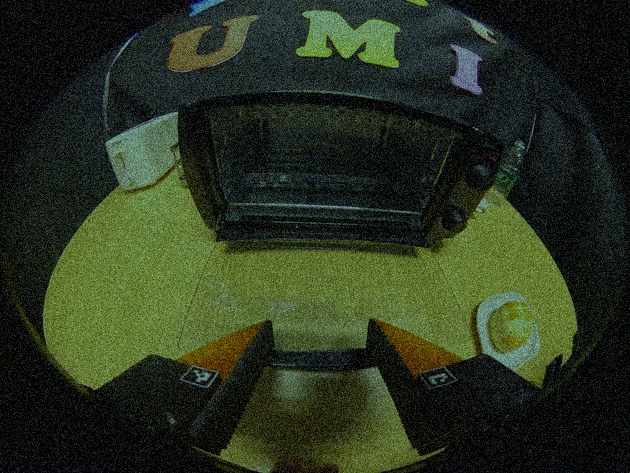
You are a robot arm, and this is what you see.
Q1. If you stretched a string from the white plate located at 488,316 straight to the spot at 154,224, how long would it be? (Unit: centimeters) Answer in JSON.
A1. {"estimate_cm": 48.9}

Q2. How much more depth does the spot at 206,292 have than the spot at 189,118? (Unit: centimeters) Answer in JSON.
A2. {"estimate_cm": 6.4}

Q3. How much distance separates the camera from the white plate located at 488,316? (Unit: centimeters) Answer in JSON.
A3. {"estimate_cm": 17.0}

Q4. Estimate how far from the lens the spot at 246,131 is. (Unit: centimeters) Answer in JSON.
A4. {"estimate_cm": 25.5}

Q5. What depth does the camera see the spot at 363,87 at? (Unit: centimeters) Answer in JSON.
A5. {"estimate_cm": 12.8}

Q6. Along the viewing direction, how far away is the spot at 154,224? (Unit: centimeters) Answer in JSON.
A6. {"estimate_cm": 26.0}

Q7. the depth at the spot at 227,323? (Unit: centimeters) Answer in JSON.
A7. {"estimate_cm": 17.3}

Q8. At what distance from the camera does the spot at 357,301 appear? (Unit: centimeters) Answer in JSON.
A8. {"estimate_cm": 19.9}

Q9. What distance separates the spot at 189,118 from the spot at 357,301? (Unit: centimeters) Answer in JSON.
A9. {"estimate_cm": 25.4}

